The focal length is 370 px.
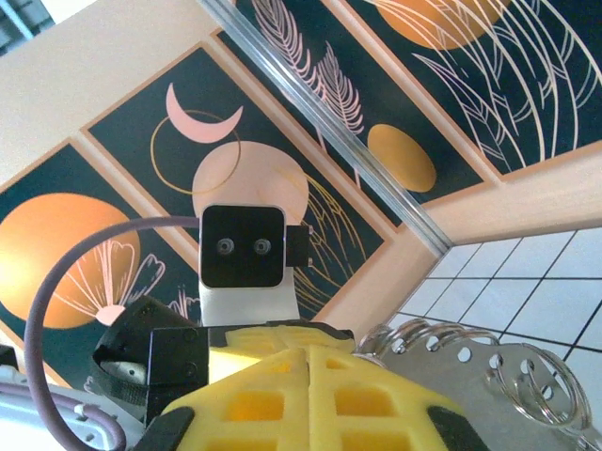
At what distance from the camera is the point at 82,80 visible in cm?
76.0

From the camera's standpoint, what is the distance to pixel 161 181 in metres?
0.773

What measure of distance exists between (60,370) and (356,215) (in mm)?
673

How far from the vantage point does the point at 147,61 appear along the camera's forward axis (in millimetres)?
795

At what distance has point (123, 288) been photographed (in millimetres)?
732

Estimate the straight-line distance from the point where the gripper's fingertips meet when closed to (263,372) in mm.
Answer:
21

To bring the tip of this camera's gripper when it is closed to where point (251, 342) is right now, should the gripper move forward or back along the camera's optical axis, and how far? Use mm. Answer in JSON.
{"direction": "forward", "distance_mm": 36}

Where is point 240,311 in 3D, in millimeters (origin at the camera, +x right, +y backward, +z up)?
(-30, -187, -41)

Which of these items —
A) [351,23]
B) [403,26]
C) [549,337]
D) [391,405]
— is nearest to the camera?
[391,405]

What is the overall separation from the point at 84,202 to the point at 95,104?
0.675ft

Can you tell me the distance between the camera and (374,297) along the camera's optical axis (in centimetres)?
84.2

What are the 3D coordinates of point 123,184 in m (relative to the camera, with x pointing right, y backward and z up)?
(-0.361, -0.755, 0.092)

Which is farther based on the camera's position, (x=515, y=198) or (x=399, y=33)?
(x=515, y=198)

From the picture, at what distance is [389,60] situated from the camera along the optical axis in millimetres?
608

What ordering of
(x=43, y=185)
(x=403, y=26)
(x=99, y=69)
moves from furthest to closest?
1. (x=99, y=69)
2. (x=43, y=185)
3. (x=403, y=26)

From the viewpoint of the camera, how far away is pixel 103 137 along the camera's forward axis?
757 mm

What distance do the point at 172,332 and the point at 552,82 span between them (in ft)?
1.669

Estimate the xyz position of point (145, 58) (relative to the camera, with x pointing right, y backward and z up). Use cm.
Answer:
(-33.5, -79.5, 36.9)

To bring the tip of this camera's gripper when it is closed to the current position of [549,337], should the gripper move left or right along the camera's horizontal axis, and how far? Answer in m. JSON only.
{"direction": "right", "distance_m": 0.288}

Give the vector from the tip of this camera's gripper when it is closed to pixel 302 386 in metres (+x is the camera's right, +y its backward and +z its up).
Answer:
(-0.002, 0.023, 0.005)

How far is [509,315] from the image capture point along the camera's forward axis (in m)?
0.511

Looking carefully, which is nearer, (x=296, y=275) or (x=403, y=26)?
(x=403, y=26)

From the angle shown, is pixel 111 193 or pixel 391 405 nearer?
pixel 391 405

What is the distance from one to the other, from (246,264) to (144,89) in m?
0.745

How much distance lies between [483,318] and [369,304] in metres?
0.313

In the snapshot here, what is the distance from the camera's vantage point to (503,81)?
490 millimetres

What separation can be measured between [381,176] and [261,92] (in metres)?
0.333
